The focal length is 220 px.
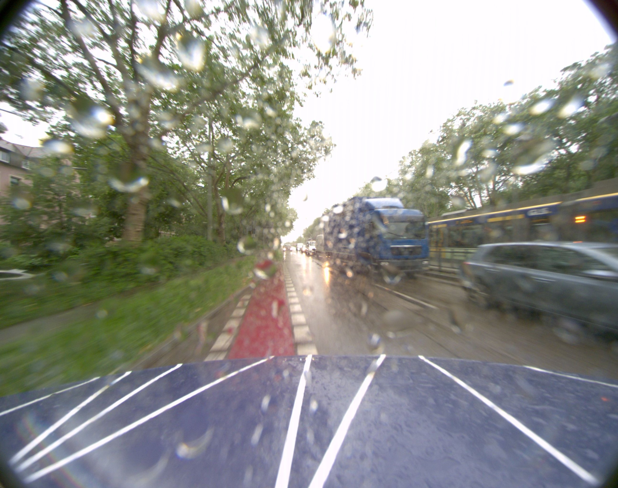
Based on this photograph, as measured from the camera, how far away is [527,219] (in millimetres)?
8969

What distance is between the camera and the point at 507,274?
4.29 m

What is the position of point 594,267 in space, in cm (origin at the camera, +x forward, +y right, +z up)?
(324, 425, -31)

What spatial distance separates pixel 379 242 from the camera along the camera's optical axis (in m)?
8.62

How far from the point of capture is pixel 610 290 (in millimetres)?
2906

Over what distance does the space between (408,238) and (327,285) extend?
12.5ft

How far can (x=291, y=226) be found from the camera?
211 ft

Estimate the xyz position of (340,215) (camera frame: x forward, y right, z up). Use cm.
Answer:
(1311, 185, 185)

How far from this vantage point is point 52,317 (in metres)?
4.72

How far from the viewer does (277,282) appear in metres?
9.50

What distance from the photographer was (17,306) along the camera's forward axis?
466 cm

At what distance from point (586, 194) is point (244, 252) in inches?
1103

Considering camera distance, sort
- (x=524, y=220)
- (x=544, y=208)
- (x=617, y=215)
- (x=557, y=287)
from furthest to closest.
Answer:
1. (x=524, y=220)
2. (x=544, y=208)
3. (x=617, y=215)
4. (x=557, y=287)

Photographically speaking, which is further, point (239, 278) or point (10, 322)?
point (239, 278)

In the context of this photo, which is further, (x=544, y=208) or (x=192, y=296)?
(x=544, y=208)

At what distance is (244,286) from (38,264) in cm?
2608

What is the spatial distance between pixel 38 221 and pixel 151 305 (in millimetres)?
20959

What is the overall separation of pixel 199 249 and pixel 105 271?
6248 mm

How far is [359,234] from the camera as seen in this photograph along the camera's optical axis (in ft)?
35.1

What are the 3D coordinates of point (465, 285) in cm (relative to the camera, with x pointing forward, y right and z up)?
(511, 365, -91)

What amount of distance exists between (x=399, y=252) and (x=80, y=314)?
979 centimetres

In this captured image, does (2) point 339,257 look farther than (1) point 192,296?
Yes

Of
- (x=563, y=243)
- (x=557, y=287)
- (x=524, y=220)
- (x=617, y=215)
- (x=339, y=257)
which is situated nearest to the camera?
(x=557, y=287)
